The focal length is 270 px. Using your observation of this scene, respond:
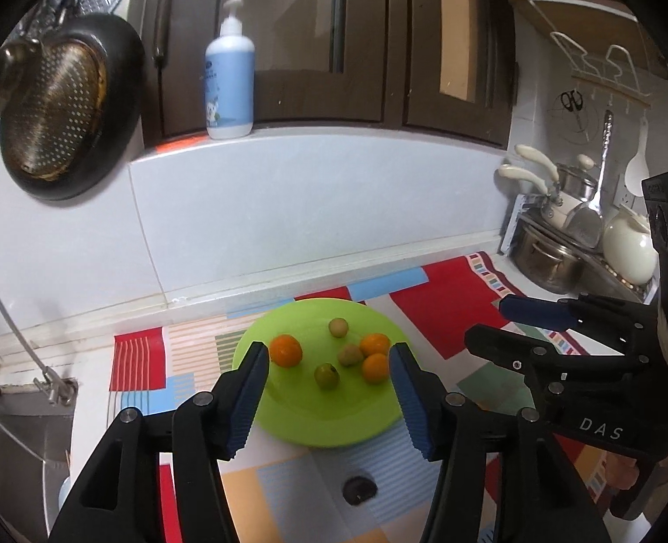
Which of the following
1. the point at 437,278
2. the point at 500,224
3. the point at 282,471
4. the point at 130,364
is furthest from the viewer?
the point at 500,224

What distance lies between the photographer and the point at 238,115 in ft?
0.847

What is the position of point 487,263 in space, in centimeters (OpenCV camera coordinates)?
(34.0, -2.0, 52.4)

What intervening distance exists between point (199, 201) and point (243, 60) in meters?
0.176

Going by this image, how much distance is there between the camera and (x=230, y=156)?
272 millimetres

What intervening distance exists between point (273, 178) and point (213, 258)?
0.131 m

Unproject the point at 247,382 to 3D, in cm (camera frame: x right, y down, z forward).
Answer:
(-3.1, 4.0, 8.7)

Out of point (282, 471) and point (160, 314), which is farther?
point (160, 314)

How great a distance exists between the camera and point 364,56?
1.030 ft

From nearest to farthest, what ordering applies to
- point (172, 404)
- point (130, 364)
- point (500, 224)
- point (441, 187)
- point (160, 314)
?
point (172, 404)
point (130, 364)
point (160, 314)
point (441, 187)
point (500, 224)

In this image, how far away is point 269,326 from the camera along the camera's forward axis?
1.127 ft

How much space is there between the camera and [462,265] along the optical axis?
503mm

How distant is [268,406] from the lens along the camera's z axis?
25.0 cm

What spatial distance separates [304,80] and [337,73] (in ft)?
0.172

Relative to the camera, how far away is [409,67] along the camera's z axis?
13.70 inches

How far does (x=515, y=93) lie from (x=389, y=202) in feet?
1.604

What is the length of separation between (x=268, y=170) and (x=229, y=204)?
0.062 m

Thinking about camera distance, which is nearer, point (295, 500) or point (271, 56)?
point (295, 500)

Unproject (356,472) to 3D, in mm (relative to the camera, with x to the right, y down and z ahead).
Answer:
(23, 192, 205)

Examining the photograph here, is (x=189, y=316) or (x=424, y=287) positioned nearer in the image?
(x=189, y=316)

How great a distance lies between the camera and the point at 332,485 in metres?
0.192

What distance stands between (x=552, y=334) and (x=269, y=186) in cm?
52.5

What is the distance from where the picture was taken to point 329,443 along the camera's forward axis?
0.217 meters
